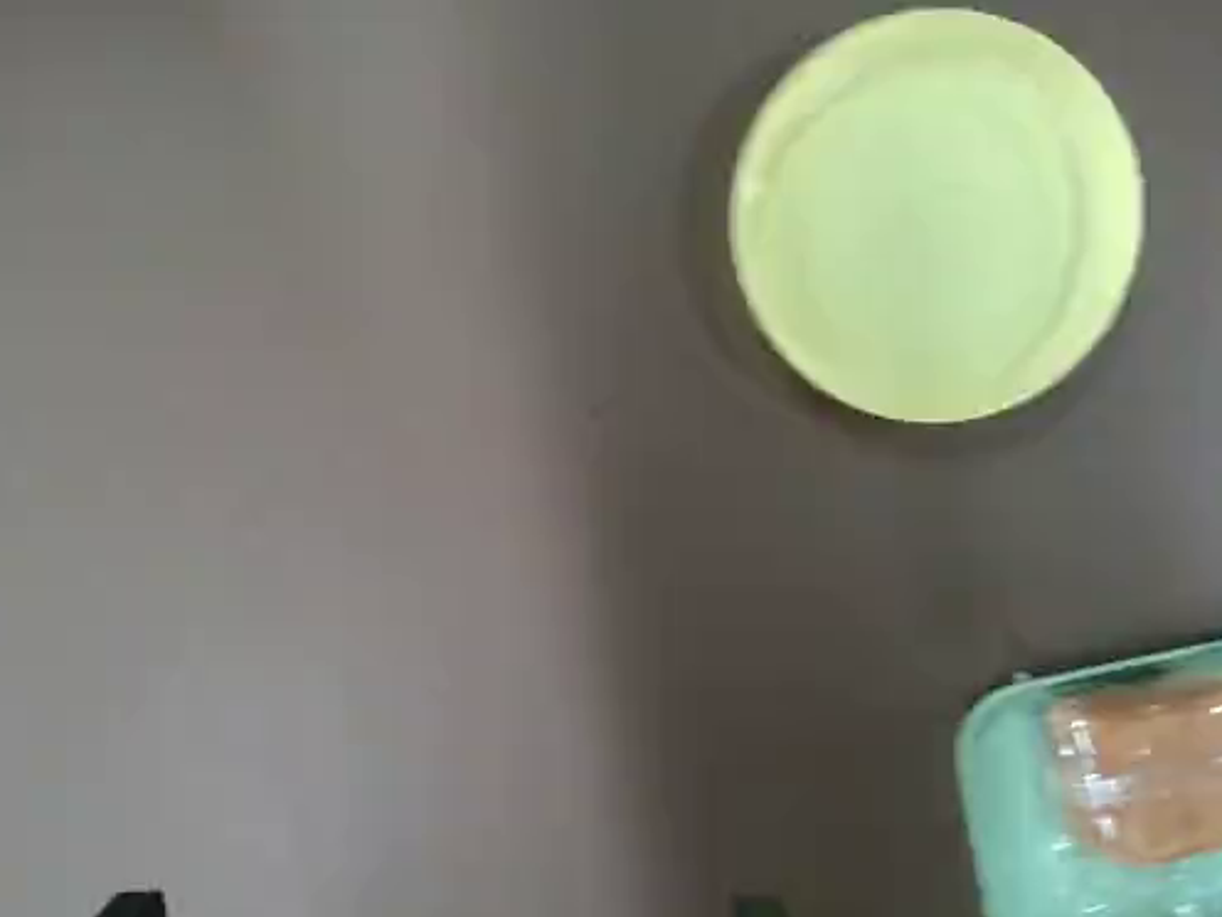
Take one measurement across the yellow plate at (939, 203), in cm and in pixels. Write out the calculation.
Actual span ≈ 18.7 cm
Edges: (730, 216), (1141, 216)
Span in pixels = 1141 - 730 = 411 px
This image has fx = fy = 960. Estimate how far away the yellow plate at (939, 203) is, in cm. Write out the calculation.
Distance = focal length * actual span / span in pixels = 960 * 18.7 / 411 = 43.7 cm
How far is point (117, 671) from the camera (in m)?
0.47
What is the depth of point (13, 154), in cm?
46.1
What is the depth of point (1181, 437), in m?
0.45
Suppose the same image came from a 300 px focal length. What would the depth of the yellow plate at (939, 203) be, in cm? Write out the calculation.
Distance = focal length * actual span / span in pixels = 300 * 18.7 / 411 = 13.6 cm
